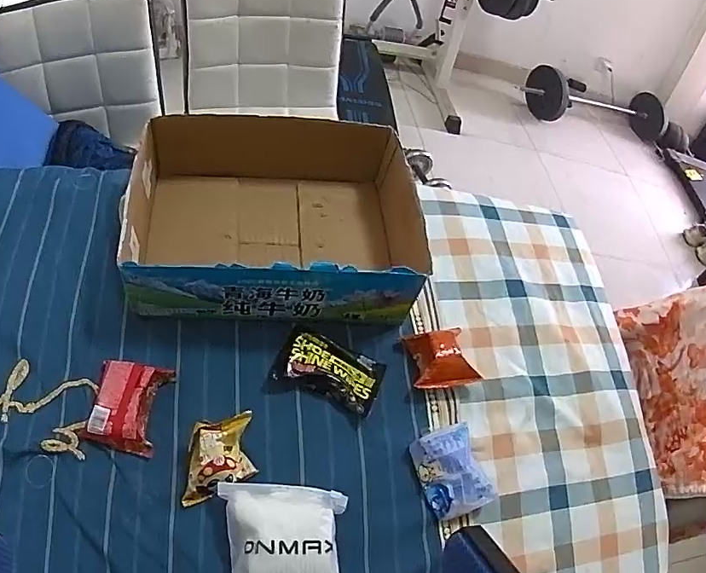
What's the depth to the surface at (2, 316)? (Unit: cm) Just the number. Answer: 53.9
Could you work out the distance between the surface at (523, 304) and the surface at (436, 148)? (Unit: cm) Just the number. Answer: 151.5
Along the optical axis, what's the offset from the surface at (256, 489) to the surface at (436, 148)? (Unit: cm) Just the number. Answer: 164.6
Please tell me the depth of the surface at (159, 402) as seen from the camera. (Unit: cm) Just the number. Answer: 53.6
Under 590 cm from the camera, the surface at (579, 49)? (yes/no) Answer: Yes.
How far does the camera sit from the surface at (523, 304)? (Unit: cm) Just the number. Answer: 73.0
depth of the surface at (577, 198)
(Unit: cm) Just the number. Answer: 220.1
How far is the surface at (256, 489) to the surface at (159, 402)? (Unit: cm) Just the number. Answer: 15.3
